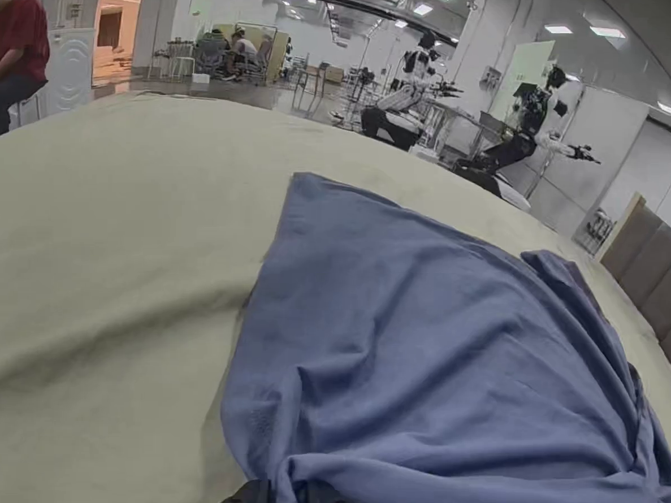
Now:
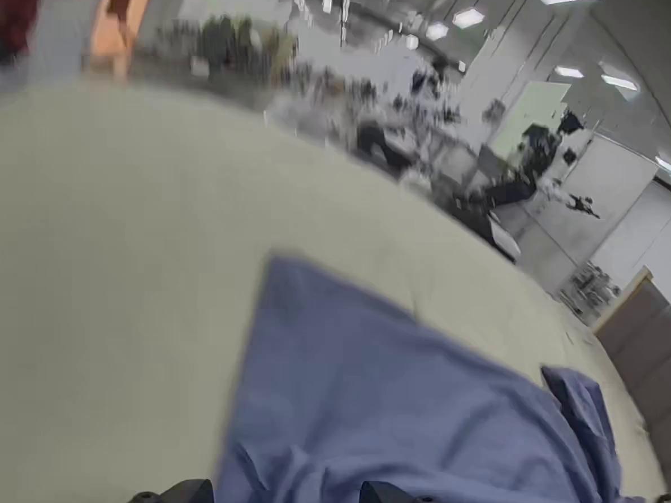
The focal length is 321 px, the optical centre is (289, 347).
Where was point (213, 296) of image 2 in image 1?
[266, 190]
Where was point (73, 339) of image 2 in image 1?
[189, 204]
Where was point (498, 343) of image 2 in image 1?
[479, 233]
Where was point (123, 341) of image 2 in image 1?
[219, 204]
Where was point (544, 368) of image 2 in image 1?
[523, 253]
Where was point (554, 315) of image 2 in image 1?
[548, 236]
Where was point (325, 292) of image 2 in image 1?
[336, 192]
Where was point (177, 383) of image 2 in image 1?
[254, 218]
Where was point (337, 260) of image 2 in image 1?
[343, 180]
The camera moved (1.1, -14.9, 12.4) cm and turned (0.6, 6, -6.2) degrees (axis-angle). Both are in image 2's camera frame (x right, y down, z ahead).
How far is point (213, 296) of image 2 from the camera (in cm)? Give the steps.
Match in image 1: (266, 190)
Lens distortion: too large to triangulate
Estimated depth ≈ 22.6 cm
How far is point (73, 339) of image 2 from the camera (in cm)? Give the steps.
Match in image 1: (189, 204)
Lens distortion: too large to triangulate
Estimated depth ≈ 16.1 cm
